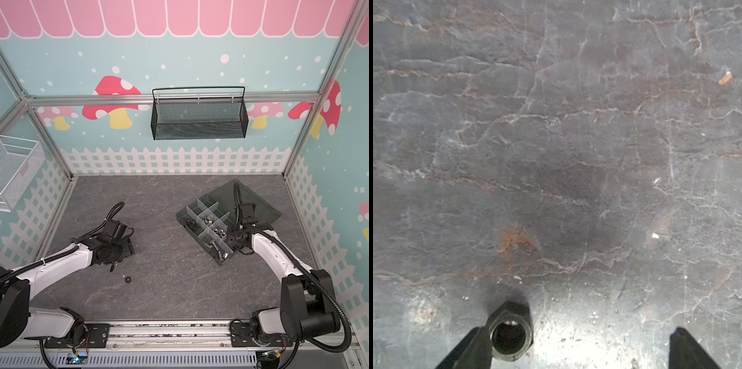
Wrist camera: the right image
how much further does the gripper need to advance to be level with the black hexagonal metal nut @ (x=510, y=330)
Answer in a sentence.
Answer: Projected onto the approach axis, the distance from the fingertips to the black hexagonal metal nut @ (x=510, y=330) comes to 0.9 inches.
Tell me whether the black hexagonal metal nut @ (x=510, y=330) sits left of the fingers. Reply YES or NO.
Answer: YES
